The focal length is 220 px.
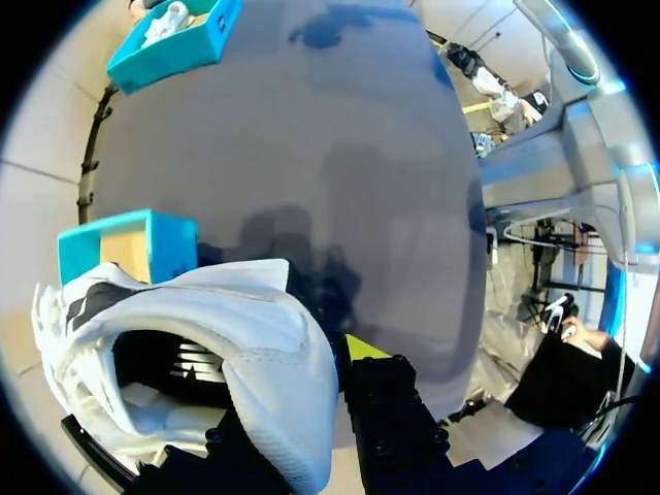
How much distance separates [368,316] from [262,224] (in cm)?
25.6

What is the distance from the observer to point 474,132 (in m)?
0.936

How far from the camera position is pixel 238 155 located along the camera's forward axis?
13.65 inches

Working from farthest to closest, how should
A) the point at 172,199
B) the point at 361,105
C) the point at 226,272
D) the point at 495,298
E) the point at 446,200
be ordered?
the point at 495,298 → the point at 446,200 → the point at 361,105 → the point at 172,199 → the point at 226,272

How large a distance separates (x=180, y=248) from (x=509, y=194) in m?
0.983

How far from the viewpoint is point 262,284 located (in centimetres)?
10.6

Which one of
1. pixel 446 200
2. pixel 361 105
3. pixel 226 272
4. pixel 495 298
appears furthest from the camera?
pixel 495 298

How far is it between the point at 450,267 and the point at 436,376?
0.927ft

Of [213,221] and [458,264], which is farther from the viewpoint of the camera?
[458,264]

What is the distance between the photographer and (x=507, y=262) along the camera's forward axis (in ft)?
4.654

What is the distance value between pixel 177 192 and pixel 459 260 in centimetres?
60.2

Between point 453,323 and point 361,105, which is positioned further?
point 453,323

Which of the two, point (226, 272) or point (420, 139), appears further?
point (420, 139)

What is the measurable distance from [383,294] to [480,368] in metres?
0.839

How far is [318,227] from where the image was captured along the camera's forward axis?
1.233 ft

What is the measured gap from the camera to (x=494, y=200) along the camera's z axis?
0.679 meters

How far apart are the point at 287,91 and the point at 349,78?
0.145 metres

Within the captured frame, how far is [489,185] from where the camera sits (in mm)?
663

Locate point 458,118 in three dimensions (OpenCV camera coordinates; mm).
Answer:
(348, -359, 424)

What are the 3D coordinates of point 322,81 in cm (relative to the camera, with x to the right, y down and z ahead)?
(-1.3, -36.8, 36.5)

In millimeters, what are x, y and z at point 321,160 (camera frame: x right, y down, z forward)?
(-13, -167, 372)

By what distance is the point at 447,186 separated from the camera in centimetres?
41.8

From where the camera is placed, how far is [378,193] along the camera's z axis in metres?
0.392
